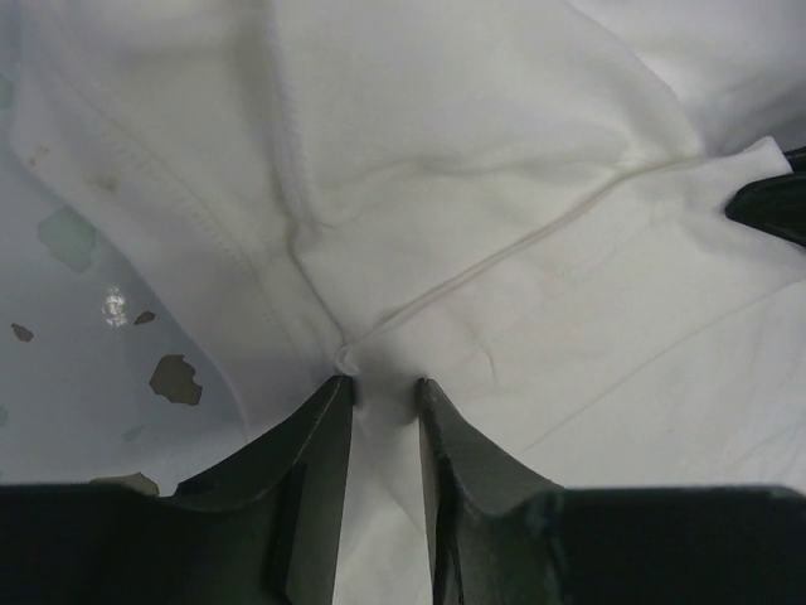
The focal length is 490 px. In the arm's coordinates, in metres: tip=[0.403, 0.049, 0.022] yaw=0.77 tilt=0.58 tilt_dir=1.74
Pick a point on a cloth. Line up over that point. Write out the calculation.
Cloth: at (391, 192)
Spot straight below the gripper: (380, 382)
Offset right in the image ≈ 0.003 m
Offset up in the image ≈ 0.058 m
Image right, in the arm's axes = (cos(yaw), sin(yaw)) = (cos(0.77), sin(0.77)) = (0.718, 0.696)
Image up, in the arm's axes = (-sin(yaw), cos(yaw)) = (-0.696, 0.718)
Move = offset right * image right + offset up * image up = 0.003 * (0.718, 0.696) + 0.058 * (-0.696, 0.718) = (-0.038, 0.044) m
Goal = tip + move = (0.403, 0.049) + (-0.038, 0.044) = (0.365, 0.093) m
Distance to move = sqrt((-0.038)^2 + 0.044^2) = 0.058 m
Lined up before moving (within 0.02 m)? 0.058 >= 0.02, so no
